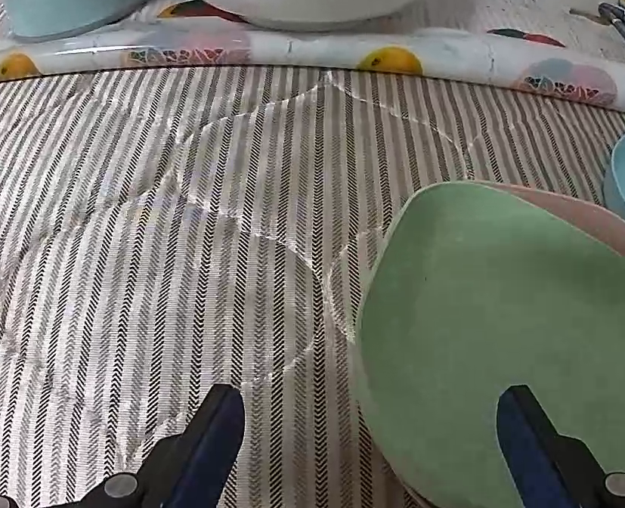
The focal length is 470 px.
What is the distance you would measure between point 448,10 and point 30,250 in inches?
13.36

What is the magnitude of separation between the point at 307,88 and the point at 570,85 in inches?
6.76

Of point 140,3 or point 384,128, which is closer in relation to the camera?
point 384,128

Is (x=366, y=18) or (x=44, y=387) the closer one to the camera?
(x=44, y=387)

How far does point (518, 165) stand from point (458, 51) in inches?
3.21

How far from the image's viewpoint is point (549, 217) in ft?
0.586

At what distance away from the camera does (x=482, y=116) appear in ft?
0.839

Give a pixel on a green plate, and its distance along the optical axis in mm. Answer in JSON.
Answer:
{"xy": [521, 339], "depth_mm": 162}

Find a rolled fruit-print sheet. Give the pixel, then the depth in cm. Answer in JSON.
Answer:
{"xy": [301, 50], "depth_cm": 25.4}

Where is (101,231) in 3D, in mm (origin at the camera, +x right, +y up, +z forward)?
(-97, 11, 199)

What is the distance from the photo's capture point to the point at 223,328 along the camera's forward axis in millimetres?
178

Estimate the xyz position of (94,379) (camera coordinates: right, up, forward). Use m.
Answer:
(-0.087, -0.047, 0.164)

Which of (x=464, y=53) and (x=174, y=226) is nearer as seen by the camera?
(x=174, y=226)

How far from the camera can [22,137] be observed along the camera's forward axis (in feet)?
0.753

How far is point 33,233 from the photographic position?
7.74 inches

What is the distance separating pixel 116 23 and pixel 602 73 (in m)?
0.349

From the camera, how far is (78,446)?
0.488 ft

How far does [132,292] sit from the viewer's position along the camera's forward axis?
0.184 meters

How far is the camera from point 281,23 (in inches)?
9.94

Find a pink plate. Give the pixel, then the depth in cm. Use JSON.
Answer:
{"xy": [596, 218], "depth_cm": 17.7}
